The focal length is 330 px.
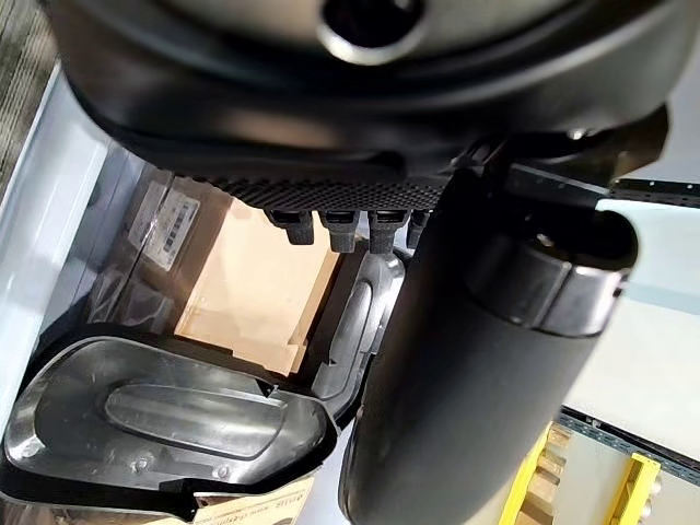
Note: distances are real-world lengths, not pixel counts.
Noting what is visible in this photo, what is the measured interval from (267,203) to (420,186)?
1.73 inches

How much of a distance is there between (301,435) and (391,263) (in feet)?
0.83

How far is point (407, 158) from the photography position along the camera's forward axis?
2.31 inches

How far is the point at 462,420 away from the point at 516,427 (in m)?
0.01

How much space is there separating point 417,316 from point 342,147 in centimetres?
3.8

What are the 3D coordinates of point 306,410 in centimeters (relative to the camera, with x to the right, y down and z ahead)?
(-7.3, 16.7, 40.8)

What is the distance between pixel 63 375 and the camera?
251 millimetres

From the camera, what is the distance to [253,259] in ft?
1.15

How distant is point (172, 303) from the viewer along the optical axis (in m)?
0.32

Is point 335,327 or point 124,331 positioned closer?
point 124,331

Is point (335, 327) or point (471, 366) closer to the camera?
point (471, 366)

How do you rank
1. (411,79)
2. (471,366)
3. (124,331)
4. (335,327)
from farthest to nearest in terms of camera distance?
1. (335,327)
2. (124,331)
3. (471,366)
4. (411,79)

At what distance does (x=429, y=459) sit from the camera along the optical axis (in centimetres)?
8.1

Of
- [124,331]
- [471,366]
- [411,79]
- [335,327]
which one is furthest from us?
[335,327]

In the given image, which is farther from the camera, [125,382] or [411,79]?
[125,382]

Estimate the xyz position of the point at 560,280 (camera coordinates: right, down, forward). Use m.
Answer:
(0.033, 0.001, 0.056)

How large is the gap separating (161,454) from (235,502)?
0.13 m

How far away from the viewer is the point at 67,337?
25.6 centimetres

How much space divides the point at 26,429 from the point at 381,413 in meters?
0.31

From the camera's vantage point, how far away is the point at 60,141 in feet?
0.58

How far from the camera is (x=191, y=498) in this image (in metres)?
0.33

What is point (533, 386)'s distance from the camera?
0.07 metres

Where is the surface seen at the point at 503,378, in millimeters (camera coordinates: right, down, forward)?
(28, 21, 68)
